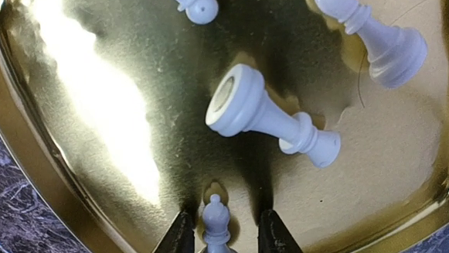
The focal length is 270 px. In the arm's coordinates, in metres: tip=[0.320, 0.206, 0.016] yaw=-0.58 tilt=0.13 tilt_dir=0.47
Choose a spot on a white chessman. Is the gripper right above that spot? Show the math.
White chessman: pixel (242, 106)
Going straight down, the gripper lands at: (226, 222)
Gap right in the image ≈ 0.003 m
Gap up in the image ≈ 0.056 m
Image right, in the arm's axes = (cos(yaw), sin(yaw)) = (cos(-0.58), sin(-0.58)) = (0.836, -0.548)
Image up, in the arm's axes = (-sin(yaw), cos(yaw)) = (0.548, 0.836)
Move = gap right × image right + gap up × image up = 0.003 × (0.836, -0.548) + 0.056 × (0.548, 0.836) = (0.033, 0.045) m
New position = tip + move = (0.320, 0.206) + (0.033, 0.045) = (0.353, 0.251) m
Distance to move = √(0.033² + 0.045²) = 0.056 m
Lined up (within 0.02 m)? 0.056 ≥ 0.02, so no
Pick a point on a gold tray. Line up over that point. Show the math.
Gold tray: pixel (103, 77)
Going straight down, the gripper lands at: (226, 222)
Gap right in the image ≈ -0.038 m
Gap up in the image ≈ 0.059 m
Image right, in the arm's axes = (cos(yaw), sin(yaw)) = (cos(-0.58), sin(-0.58)) = (0.836, -0.548)
Image up, in the arm's axes = (-sin(yaw), cos(yaw)) = (0.548, 0.836)
Move = gap right × image right + gap up × image up = -0.038 × (0.836, -0.548) + 0.059 × (0.548, 0.836) = (0.001, 0.070) m
New position = tip + move = (0.320, 0.206) + (0.001, 0.070) = (0.321, 0.276) m
Distance to move = √(0.001² + 0.070²) = 0.070 m
Lined up before moving (within 0.02 m)? 0.070 ≥ 0.02, so no
